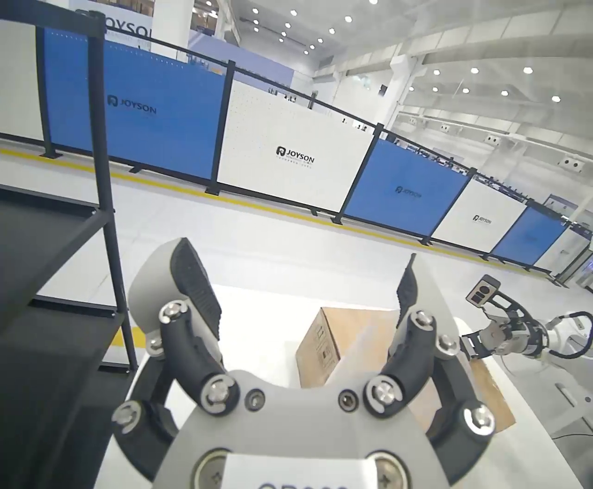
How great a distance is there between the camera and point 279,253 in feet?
6.076

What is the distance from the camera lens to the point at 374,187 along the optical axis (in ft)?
8.343

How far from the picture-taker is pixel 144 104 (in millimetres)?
1769

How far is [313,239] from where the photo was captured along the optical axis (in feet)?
7.317

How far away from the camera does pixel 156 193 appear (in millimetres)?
1940

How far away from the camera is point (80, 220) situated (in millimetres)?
416

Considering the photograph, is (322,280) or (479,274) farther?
(479,274)

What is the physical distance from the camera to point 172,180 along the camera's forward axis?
7.348 ft

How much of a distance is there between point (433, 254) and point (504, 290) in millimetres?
1030

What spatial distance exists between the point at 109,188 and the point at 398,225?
2.988 metres

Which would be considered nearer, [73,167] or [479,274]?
[73,167]

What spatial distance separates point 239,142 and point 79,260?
1541mm

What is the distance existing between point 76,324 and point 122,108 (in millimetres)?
2015

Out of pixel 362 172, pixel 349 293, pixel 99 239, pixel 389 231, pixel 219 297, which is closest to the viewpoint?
pixel 219 297

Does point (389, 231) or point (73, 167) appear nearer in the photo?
point (73, 167)

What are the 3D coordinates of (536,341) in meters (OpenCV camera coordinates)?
(0.417, 0.174, 0.358)

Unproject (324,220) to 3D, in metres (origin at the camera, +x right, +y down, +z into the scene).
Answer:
(0.266, -0.292, 2.695)

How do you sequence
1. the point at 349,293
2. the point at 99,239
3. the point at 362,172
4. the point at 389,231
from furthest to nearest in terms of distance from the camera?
the point at 389,231, the point at 362,172, the point at 349,293, the point at 99,239

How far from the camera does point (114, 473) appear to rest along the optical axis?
25.4 cm

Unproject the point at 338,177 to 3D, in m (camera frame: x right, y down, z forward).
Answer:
(0.399, -0.739, 2.416)

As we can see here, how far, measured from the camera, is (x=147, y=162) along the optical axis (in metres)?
2.054

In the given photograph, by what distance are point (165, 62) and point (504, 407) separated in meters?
2.573

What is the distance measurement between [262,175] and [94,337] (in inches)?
78.50
